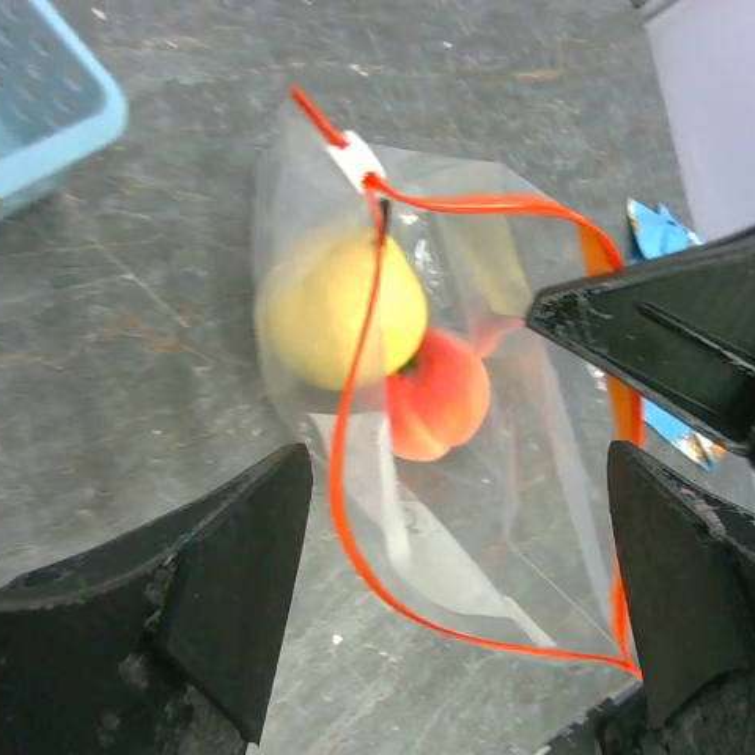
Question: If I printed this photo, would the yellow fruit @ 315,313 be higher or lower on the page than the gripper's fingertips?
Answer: higher

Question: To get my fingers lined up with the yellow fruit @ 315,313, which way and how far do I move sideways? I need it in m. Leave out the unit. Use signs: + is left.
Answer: 0.064

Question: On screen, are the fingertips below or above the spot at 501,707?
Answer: above

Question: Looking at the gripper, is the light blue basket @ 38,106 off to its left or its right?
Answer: left

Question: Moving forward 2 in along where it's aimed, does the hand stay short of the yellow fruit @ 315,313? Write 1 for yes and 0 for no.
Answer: 1

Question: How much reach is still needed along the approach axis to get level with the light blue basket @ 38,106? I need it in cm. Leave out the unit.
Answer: 17.4

